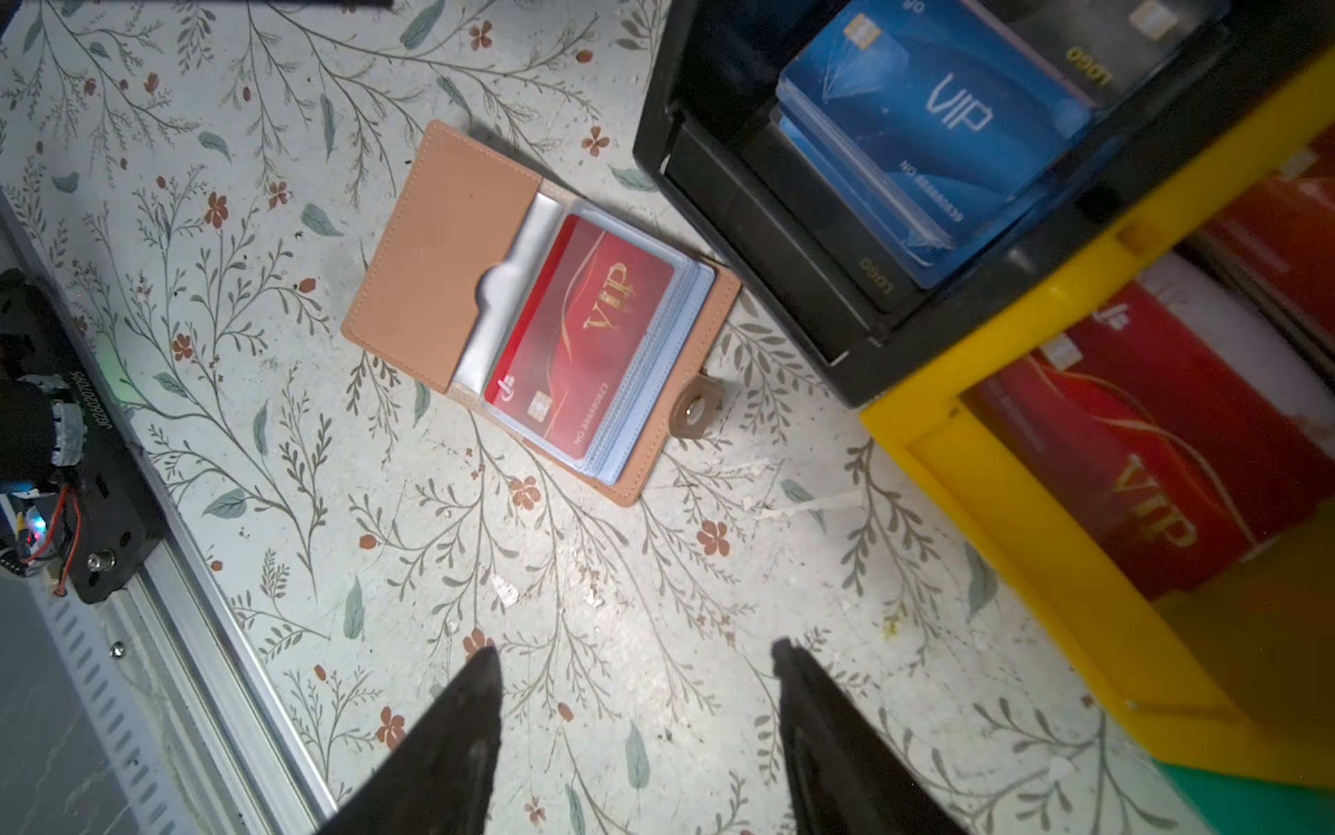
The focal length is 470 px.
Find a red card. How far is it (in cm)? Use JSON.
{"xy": [600, 285], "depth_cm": 20.2}
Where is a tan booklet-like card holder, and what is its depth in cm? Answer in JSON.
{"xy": [470, 193], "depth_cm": 21.7}
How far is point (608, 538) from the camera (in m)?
0.21
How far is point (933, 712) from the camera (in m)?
0.17
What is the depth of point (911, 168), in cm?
16.4
